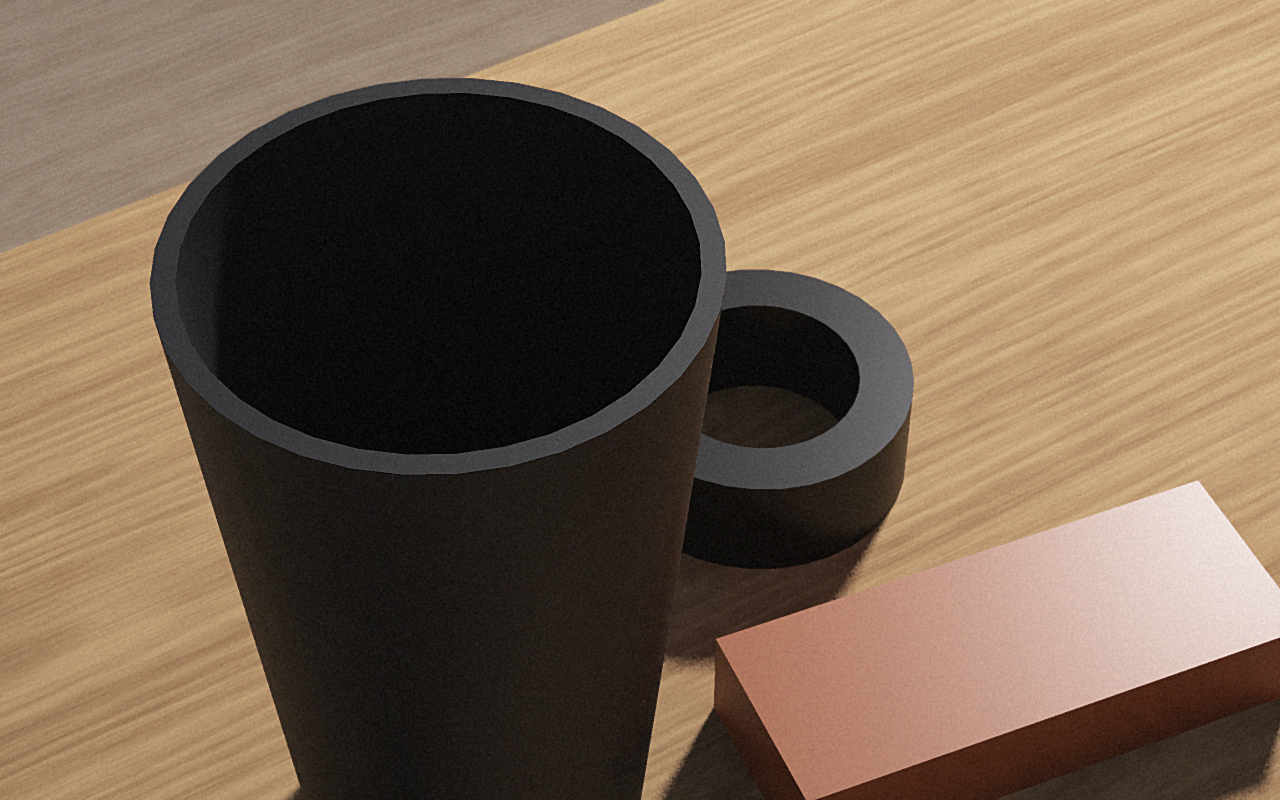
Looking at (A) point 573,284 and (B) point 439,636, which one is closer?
(B) point 439,636

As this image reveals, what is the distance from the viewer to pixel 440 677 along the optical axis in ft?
1.102

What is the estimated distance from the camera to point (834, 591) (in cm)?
43.5

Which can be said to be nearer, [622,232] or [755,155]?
[622,232]

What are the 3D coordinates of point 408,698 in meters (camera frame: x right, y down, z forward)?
(-0.029, 0.037, 0.340)

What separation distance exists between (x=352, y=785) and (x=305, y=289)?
6.6 cm

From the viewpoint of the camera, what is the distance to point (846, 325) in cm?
44.9

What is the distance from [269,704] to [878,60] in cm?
18.5

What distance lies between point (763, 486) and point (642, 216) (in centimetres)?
8.8

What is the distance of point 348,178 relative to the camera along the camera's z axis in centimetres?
35.3

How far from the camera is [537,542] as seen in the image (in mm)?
318

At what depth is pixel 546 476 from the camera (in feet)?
1.012

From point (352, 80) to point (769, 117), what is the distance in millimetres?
1312

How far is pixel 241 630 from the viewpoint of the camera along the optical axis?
429 mm

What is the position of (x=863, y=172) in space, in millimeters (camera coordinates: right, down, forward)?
(41, -42, 504)

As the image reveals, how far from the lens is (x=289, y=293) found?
357 mm

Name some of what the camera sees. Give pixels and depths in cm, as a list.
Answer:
- cup (449,340): 37.5 cm

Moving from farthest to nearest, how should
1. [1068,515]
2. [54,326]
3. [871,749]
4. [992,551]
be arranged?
[54,326]
[1068,515]
[992,551]
[871,749]
